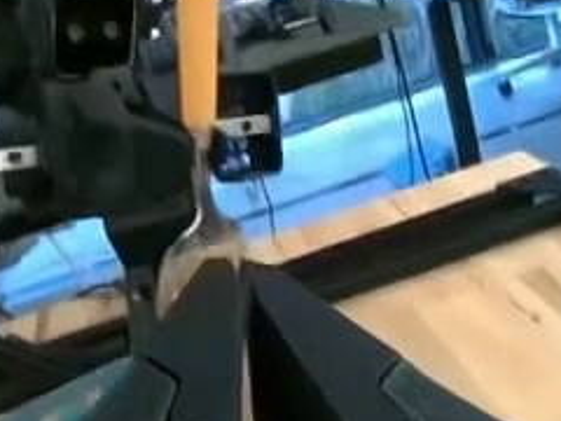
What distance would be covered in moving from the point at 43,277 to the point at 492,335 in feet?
7.677

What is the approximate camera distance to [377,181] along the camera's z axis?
3056 mm

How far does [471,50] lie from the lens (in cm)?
382.6

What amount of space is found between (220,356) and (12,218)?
0.263m

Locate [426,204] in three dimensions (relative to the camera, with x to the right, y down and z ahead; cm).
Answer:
(15.0, -0.8, 81.9)

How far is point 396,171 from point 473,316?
246.9 centimetres

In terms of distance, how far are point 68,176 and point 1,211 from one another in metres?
0.034

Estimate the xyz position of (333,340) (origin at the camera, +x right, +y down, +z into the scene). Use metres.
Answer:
(0.005, 0.013, 0.081)

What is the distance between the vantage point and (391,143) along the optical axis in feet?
11.009

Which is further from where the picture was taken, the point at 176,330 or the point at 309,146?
the point at 309,146

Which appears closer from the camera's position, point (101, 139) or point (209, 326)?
point (209, 326)

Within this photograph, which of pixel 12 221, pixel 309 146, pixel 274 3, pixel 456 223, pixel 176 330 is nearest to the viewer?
pixel 176 330

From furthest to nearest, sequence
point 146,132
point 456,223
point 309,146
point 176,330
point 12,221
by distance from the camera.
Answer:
point 309,146 > point 456,223 > point 12,221 > point 146,132 > point 176,330

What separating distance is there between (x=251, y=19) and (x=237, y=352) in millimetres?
1198

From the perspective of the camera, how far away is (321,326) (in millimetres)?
84

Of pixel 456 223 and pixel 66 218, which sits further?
pixel 456 223

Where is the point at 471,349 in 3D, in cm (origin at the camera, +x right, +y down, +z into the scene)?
(13.9, 10.3, 59.5)

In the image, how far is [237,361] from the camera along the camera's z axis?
0.075m

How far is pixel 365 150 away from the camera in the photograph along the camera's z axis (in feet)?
10.999

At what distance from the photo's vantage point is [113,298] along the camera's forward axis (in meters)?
0.815

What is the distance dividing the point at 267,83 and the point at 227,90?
21 mm

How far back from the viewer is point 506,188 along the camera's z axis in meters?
0.788

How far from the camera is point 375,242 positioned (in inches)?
30.30
